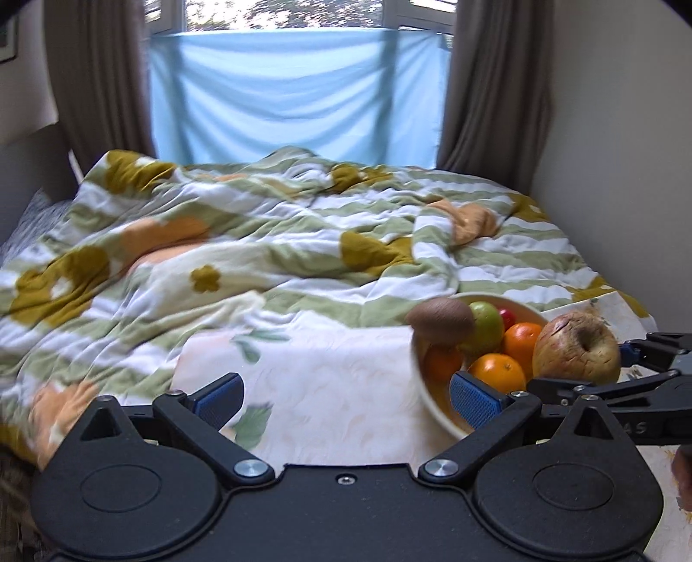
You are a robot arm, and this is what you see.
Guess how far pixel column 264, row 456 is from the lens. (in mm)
Roughly 235 millimeters from the viewpoint.

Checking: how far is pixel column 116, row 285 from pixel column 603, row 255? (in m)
About 1.449 meters, straight-line.

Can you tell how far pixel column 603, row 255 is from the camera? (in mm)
I'd estimate 835 millimeters.

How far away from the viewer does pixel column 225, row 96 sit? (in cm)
Pixel column 225, row 96 sits about 108.6 centimeters away.

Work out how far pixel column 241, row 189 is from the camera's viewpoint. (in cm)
It's 77.8 centimeters away.

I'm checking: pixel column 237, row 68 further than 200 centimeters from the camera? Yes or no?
no

